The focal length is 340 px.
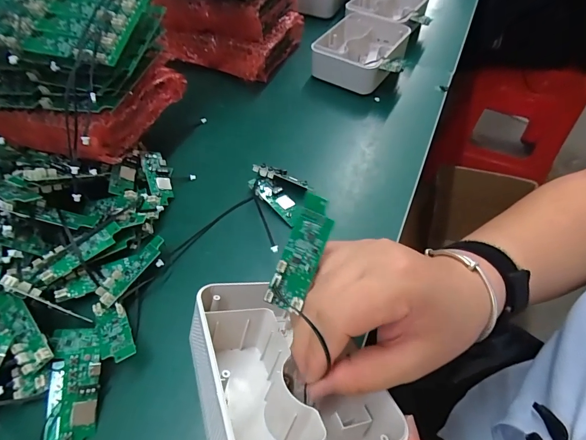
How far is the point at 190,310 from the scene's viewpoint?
32.1 centimetres

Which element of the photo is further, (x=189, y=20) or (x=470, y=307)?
(x=189, y=20)

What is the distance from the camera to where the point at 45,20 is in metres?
0.29

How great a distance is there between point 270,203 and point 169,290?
0.421 feet

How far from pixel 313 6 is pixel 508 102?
31.30 inches

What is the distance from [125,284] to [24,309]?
0.07 metres

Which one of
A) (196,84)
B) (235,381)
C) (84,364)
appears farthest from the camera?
(196,84)

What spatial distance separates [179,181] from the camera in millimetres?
377

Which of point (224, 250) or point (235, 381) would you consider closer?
point (235, 381)

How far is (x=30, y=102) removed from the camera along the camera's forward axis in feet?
1.05

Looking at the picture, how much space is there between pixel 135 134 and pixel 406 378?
322 mm

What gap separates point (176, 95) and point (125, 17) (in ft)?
0.32

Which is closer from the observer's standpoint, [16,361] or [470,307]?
[470,307]

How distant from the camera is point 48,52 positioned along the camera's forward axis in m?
0.28

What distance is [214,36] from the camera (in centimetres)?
47.1

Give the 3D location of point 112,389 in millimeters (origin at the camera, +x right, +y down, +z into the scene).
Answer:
(-139, 131, 264)

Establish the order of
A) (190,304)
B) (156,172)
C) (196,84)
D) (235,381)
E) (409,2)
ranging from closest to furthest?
(235,381), (190,304), (156,172), (196,84), (409,2)

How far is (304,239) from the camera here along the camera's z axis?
0.676 ft

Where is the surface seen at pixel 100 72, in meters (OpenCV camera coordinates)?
(-0.168, -0.128, 0.298)

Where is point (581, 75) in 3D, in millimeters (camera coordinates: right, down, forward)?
(733, -368, 873)

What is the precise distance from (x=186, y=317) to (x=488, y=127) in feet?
4.82

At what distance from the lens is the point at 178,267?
0.32 metres

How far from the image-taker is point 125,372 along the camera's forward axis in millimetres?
274
